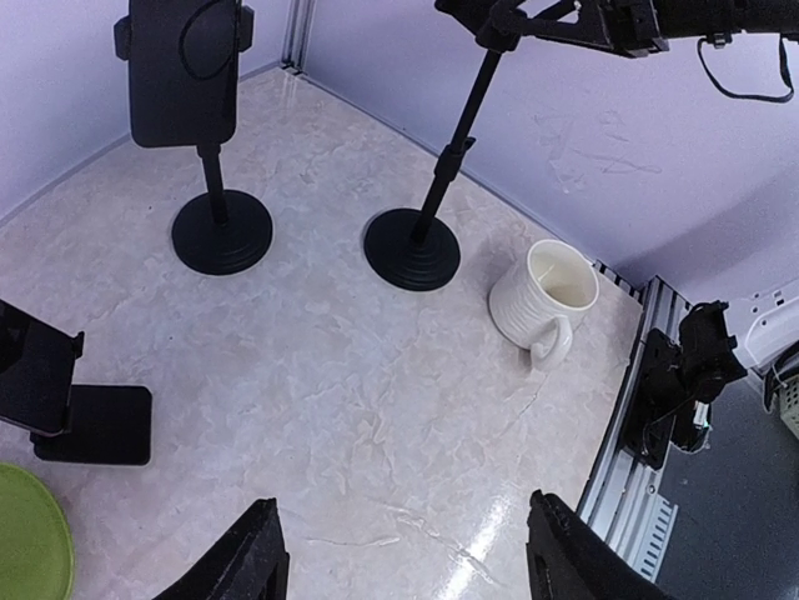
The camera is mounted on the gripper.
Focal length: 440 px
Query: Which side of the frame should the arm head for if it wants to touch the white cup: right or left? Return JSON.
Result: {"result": "right"}
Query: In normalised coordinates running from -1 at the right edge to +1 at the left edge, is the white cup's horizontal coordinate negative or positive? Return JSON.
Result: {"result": "negative"}
